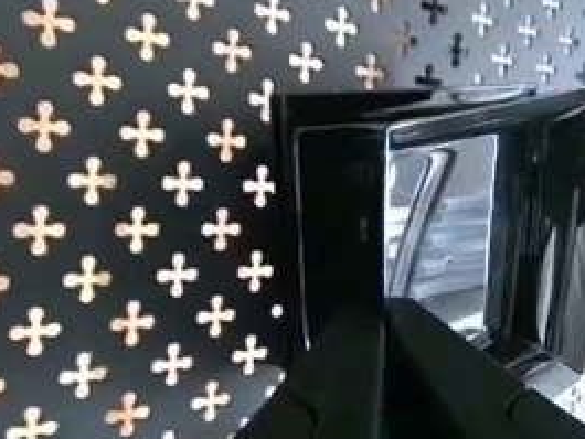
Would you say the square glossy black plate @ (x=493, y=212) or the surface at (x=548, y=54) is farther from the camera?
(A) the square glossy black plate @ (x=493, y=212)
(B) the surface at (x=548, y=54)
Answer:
(B) the surface at (x=548, y=54)
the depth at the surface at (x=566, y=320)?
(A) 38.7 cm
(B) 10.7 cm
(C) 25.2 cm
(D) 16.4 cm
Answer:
(D) 16.4 cm
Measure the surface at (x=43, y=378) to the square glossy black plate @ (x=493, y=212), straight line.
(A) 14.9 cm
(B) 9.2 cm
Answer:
(B) 9.2 cm
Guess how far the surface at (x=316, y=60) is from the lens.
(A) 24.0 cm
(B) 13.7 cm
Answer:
(B) 13.7 cm
